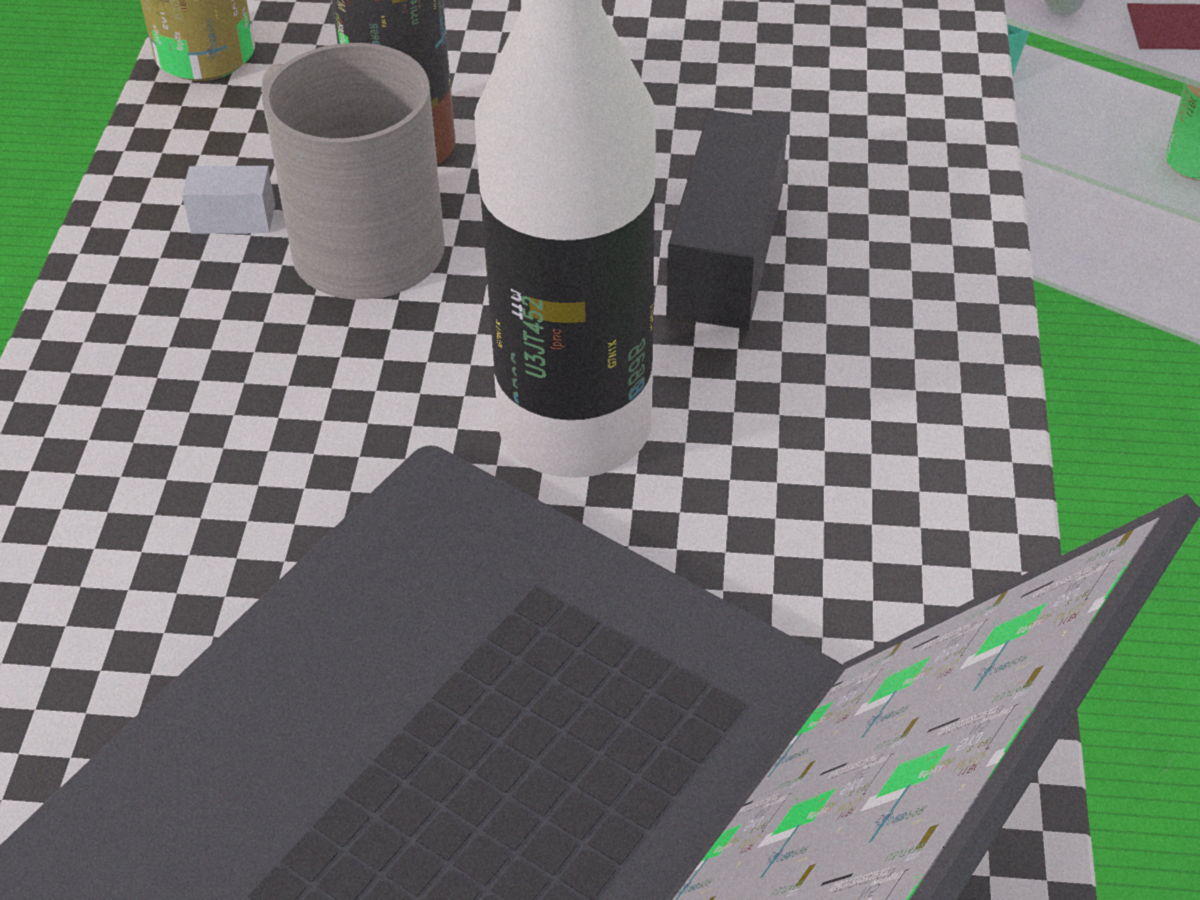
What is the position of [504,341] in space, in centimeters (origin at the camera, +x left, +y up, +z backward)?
(4.3, 4.9, -81.5)

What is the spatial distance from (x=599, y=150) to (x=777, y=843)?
0.282 metres

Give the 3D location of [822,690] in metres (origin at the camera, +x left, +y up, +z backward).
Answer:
(-0.095, -0.102, -0.762)

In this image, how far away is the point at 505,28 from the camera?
1116mm

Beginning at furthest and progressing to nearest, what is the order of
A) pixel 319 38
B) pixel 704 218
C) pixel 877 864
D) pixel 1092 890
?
pixel 319 38
pixel 704 218
pixel 1092 890
pixel 877 864

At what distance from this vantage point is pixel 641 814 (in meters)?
0.721

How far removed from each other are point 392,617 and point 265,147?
14.40 inches

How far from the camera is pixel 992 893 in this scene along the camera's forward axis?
2.329 ft

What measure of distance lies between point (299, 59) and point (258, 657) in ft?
1.063

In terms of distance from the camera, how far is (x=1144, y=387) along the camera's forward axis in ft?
6.552

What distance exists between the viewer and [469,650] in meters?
0.778

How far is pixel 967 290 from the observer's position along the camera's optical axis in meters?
0.948

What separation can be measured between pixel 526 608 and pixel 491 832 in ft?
0.371

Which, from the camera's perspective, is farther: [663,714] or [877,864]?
[663,714]

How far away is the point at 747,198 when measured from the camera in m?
0.922

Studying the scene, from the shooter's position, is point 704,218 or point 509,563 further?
point 704,218

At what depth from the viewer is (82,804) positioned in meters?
0.728
